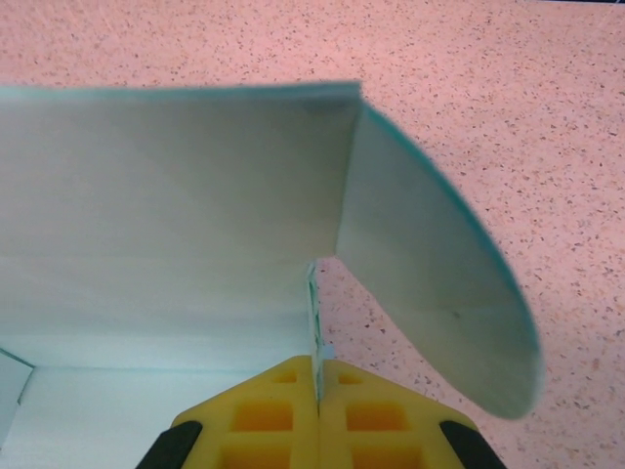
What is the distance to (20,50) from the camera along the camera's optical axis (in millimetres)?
310

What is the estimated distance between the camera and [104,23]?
1.075 ft

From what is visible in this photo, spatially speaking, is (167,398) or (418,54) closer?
(167,398)

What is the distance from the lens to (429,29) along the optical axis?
323mm

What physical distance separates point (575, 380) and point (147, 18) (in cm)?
40.8

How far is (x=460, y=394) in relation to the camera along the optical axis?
185 mm

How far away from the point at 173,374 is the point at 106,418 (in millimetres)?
35

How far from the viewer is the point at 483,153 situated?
0.258m

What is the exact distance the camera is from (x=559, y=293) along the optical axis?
0.210m

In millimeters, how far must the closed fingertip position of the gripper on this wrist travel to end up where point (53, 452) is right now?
157

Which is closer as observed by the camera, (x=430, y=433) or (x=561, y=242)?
(x=430, y=433)

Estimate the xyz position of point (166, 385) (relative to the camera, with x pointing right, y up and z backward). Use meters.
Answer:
(-0.072, -0.072, -0.185)

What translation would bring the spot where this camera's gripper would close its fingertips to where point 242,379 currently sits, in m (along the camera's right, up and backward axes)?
(-0.036, -0.035, -0.094)

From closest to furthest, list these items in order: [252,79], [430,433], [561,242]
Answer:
1. [430,433]
2. [561,242]
3. [252,79]

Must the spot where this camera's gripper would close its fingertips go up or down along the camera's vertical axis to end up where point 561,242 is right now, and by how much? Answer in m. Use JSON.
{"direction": "up", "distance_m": 0.032}

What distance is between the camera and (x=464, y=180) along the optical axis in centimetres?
24.7

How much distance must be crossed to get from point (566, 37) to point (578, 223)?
18.9 centimetres

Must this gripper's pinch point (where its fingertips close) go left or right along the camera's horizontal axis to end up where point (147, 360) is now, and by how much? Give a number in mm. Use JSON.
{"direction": "left", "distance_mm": 78}

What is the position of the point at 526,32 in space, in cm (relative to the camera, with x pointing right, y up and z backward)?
(18.1, 17.5, -32.2)

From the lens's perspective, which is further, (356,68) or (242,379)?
(356,68)

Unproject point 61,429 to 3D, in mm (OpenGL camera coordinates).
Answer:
(-118, -89, -176)

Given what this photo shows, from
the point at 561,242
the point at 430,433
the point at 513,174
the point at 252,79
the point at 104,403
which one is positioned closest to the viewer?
the point at 430,433

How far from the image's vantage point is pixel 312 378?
0.081 meters

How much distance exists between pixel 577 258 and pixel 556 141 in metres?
0.091

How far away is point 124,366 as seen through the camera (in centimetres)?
18.7

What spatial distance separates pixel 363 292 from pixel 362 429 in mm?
139

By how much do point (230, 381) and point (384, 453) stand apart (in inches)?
5.60
